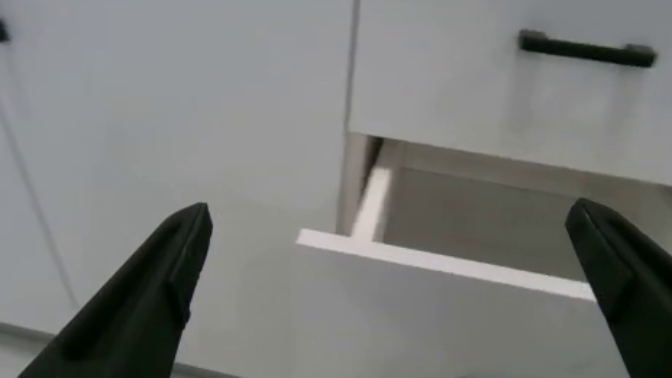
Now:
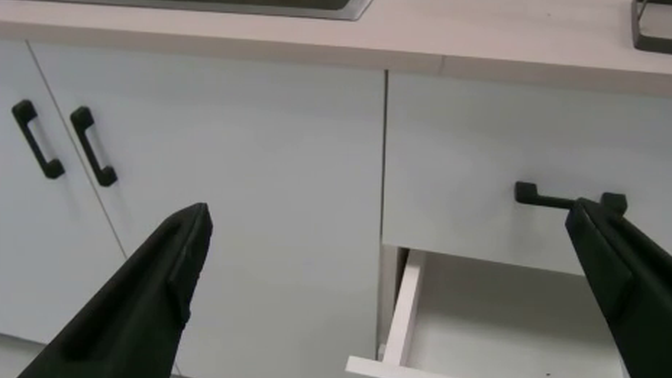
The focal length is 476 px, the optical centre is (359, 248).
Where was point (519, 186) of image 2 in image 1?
[523, 34]
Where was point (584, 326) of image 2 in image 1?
[576, 270]
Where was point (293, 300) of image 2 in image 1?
[233, 219]
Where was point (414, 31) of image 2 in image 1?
out of view
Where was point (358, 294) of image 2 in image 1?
[315, 207]
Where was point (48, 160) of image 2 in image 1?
out of view
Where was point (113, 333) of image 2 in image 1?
on the gripper
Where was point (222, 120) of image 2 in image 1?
out of view
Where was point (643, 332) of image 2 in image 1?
on the gripper
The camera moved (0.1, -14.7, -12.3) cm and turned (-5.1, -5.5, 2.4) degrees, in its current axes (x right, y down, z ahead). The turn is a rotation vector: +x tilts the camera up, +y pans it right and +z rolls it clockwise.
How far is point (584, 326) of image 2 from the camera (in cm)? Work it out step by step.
In image 1: (576, 270)
Lens distortion: small
Corrected for the turn = (576, 270) rotated by (5.1, 5.5, -2.4) degrees = (634, 217)
Disparity in y = 217 − 326 = -109 px
Pixels from centre = 217 − 248 = -31 px
Depth = (focal length × move down − pixels from centre × move ahead) / disparity = (476 × (-14.7) − (-31) × (-12.3)) / (-109) = (-6997.2 − 381.3) / (-109) = -7378.5 / (-109) = 67.7 cm
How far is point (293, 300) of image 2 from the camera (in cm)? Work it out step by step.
In image 1: (233, 219)
Lens distortion: small
Corrected for the turn = (233, 219) rotated by (5.1, 5.5, -2.4) degrees = (278, 181)
Disparity in y = 181 − 300 = -119 px
Pixels from centre = 181 − 248 = -67 px
Depth = (focal length × move down − pixels from centre × move ahead) / disparity = (476 × (-14.7) − (-67) × (-12.3)) / (-119) = (-6997.2 − 824.1) / (-119) = -7821.3 / (-119) = 65.7 cm
